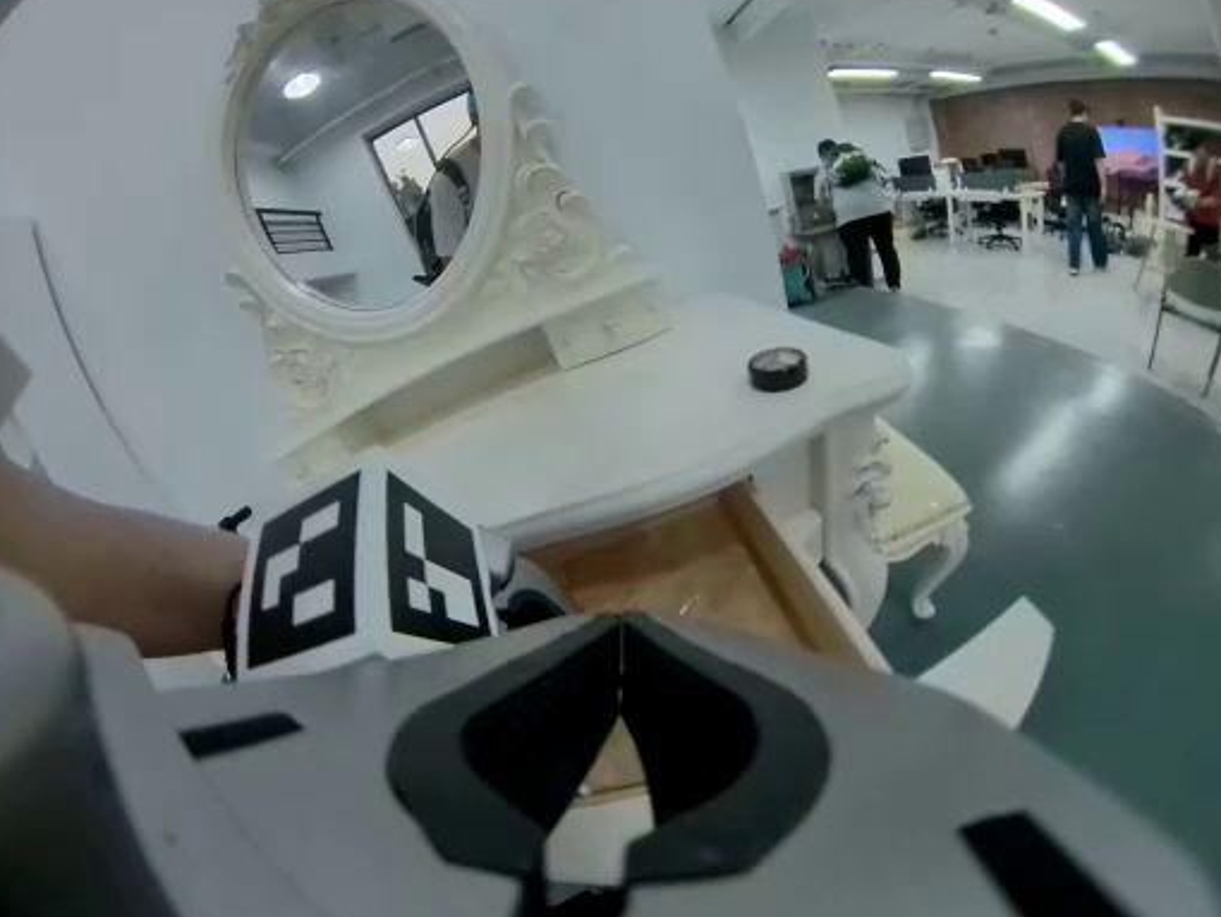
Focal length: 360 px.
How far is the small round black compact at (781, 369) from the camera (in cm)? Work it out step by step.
Physical span ≈ 4.8 cm
Endpoints: (748, 369), (808, 369)
Span in pixels = 808 − 748 = 60 px
Depth = focal length × physical span / span in pixels = 360 × 4.8 / 60 = 28.8 cm
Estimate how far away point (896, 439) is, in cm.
62.0
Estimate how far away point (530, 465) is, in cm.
31.1
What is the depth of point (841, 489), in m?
0.318
